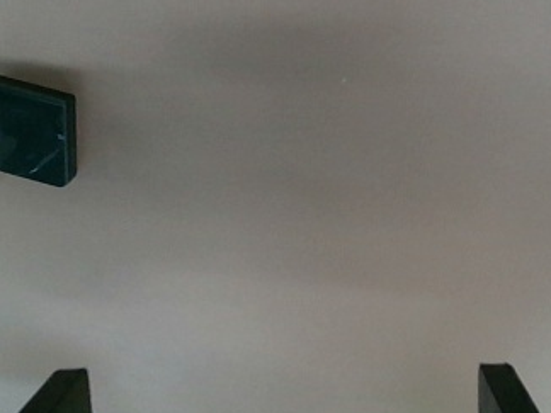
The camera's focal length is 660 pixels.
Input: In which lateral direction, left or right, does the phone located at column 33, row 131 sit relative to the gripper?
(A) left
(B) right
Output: (A)
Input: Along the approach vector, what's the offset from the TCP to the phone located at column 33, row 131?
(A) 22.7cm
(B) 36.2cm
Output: (B)
